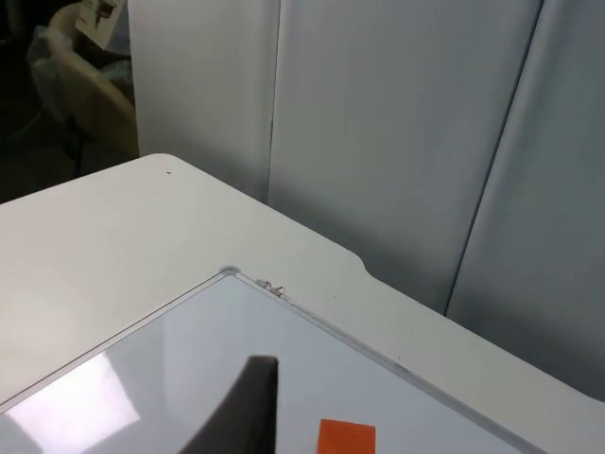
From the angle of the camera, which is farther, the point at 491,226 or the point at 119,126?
the point at 119,126

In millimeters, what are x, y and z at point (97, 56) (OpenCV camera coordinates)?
(-721, -664, 2059)

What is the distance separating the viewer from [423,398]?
674 millimetres

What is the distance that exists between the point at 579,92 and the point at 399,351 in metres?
0.371

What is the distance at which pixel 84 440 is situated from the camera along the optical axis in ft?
1.914

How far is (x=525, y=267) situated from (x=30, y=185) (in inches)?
84.04

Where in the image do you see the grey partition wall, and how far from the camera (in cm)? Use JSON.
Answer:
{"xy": [397, 143], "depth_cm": 83.6}

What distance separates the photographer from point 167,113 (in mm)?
1180

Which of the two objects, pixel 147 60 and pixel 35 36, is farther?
pixel 35 36

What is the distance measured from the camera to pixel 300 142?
3.186 feet

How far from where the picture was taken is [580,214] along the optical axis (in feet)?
2.289

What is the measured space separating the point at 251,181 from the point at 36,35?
1.403 metres

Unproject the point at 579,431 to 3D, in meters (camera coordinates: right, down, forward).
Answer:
(0.319, 0.217, 0.669)

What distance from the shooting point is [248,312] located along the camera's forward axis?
0.766m

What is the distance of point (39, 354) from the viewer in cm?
67.5

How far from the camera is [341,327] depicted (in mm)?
770

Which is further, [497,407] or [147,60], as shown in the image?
[147,60]

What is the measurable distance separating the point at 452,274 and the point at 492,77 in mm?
293
